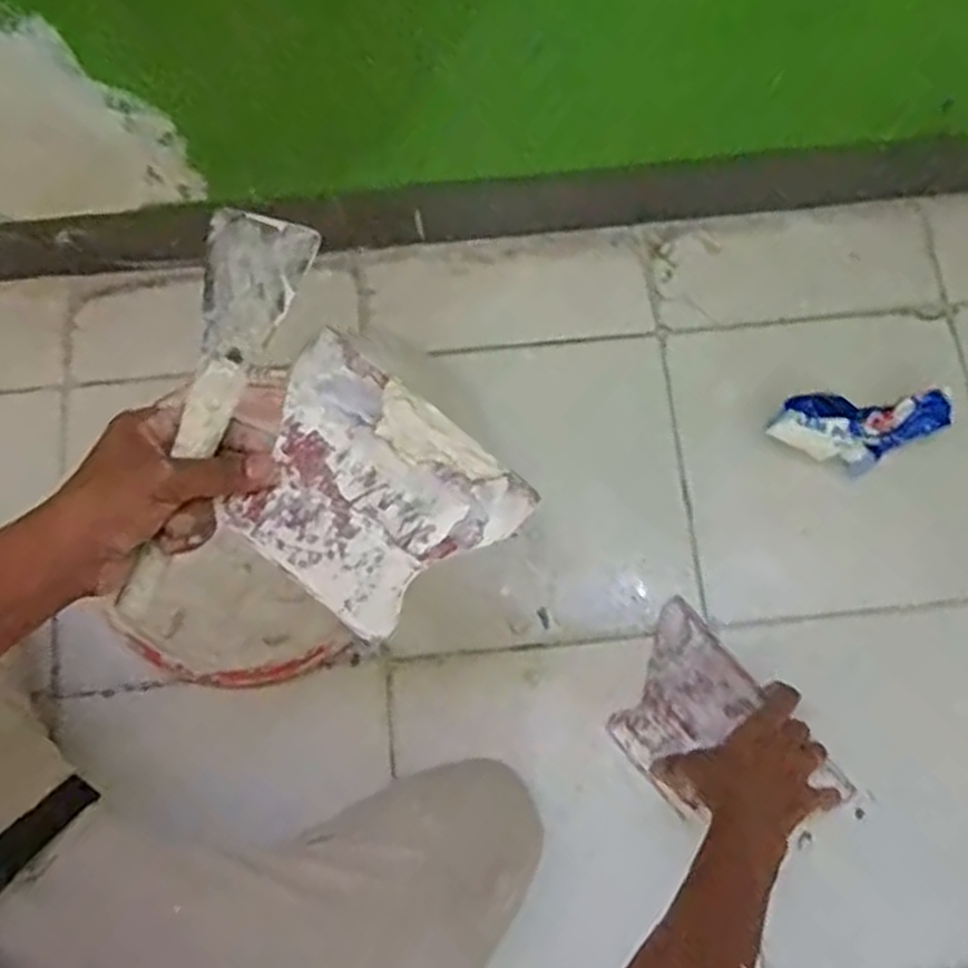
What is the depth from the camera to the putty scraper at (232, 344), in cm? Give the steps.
Edge pixels: (237, 209), (134, 620)
Actual size parallel to the image plane ≈ 24.9 cm
Size in the image = √((237 − 134)² + (620 − 209)²) = 424 px
Focal length ≈ 890 px
Distance from the camera = focal length × actual size / size in the image = 890 × 24.9 / 424 = 52.3 cm
